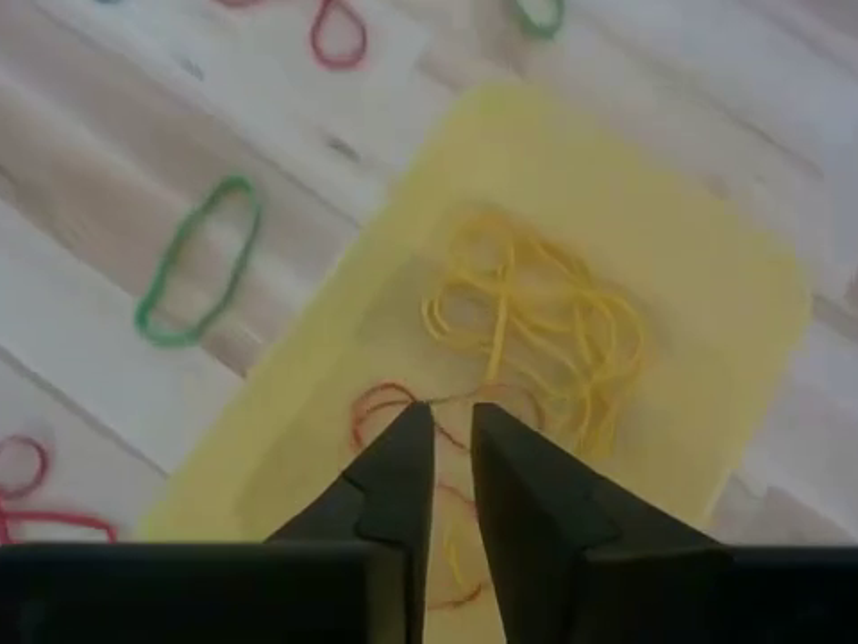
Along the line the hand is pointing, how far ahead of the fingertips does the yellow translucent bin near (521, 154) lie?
172 millimetres
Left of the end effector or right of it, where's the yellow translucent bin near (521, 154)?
Right
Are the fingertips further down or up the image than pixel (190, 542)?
Up
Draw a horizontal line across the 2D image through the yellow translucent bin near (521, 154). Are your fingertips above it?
No
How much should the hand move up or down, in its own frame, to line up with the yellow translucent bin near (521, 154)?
36 millimetres up
